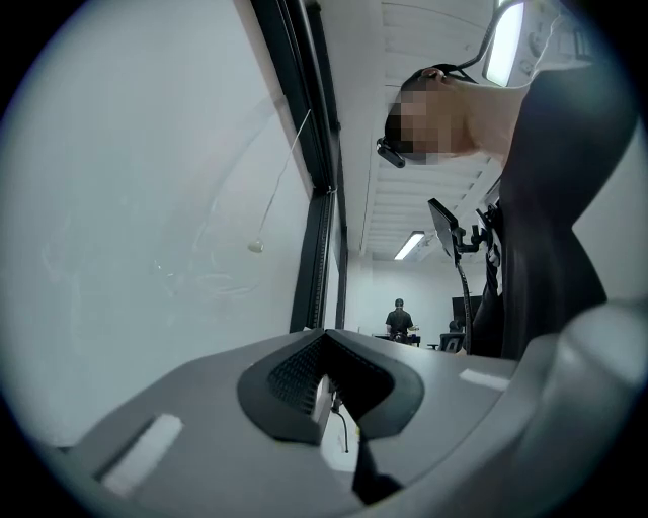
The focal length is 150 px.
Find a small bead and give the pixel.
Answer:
(255, 247)

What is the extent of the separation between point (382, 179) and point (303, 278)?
6.577 feet

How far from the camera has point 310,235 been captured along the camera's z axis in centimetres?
62.6

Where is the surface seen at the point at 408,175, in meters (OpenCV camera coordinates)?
(1.147, -1.126, 1.784)

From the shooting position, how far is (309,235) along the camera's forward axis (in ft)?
2.06

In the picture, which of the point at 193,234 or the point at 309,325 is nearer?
the point at 193,234

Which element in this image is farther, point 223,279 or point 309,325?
point 309,325

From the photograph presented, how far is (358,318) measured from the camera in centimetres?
331.0

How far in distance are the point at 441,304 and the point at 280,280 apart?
15.132ft

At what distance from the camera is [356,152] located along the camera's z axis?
1416 millimetres

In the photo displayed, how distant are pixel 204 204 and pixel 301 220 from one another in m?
0.43

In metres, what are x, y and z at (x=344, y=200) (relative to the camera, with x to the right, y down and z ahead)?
(0.297, -0.833, 2.136)

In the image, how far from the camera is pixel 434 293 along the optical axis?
353.8cm

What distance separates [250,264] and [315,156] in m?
0.50

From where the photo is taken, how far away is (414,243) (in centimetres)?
281.6

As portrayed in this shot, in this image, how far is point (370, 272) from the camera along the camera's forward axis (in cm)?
368.3

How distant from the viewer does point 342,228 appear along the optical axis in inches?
108.93

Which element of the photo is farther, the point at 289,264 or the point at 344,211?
the point at 344,211
